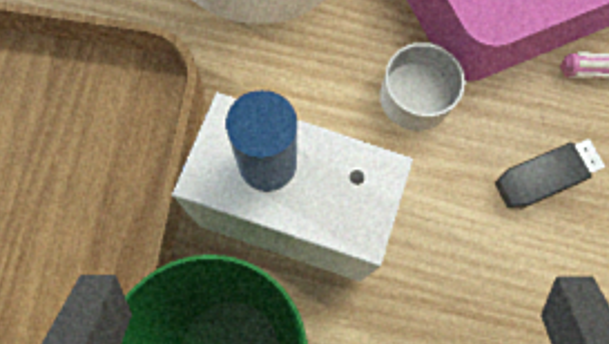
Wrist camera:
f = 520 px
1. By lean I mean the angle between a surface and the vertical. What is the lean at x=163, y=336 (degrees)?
around 12°
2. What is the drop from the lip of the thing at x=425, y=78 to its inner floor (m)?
around 0.015 m
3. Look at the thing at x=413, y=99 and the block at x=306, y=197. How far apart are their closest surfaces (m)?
around 0.033 m
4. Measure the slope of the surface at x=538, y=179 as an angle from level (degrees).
around 0°
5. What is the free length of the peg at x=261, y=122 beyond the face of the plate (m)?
around 0.035 m
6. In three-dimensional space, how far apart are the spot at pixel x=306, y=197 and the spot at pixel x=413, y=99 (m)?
around 0.092 m
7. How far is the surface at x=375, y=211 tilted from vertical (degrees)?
around 90°
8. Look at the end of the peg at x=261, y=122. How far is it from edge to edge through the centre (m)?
around 0.020 m
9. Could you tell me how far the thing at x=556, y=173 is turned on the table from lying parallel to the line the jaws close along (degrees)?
around 24°
